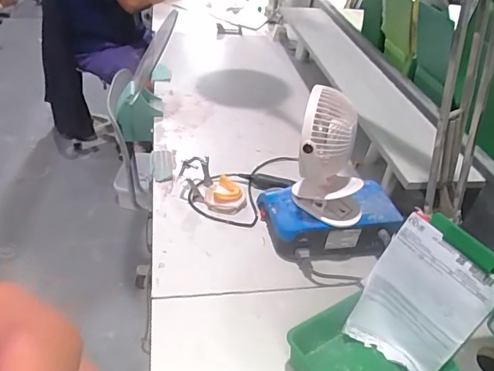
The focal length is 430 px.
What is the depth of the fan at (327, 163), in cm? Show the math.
Endpoints: (333, 88), (325, 223)
Real size ≈ 21.3 cm
Size in the image = √((333 - 325)² + (223 - 88)²) = 135 px
Distance = focal length × real size / size in the image = 430 × 21.3 / 135 = 67.8 cm
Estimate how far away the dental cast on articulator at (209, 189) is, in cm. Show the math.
Endpoints: (183, 161), (239, 210)
Real size ≈ 14.5 cm
Size in the image = √((239 - 183)² + (210 - 161)²) = 74 px
Distance = focal length × real size / size in the image = 430 × 14.5 / 74 = 84.3 cm
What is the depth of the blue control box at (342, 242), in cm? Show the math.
Endpoints: (267, 227), (401, 215)
Real size ≈ 24.2 cm
Size in the image = √((401 - 267)² + (227 - 215)²) = 135 px
Distance = focal length × real size / size in the image = 430 × 24.2 / 135 = 77.1 cm
